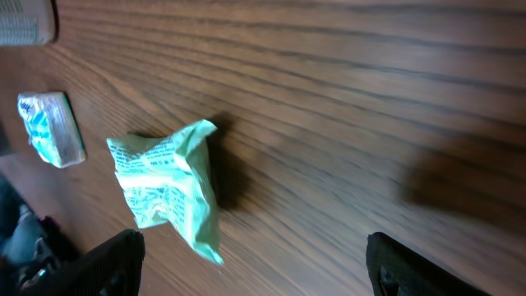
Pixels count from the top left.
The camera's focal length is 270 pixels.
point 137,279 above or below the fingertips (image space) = below
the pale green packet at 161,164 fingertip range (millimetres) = 80
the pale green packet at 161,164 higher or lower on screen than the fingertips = higher
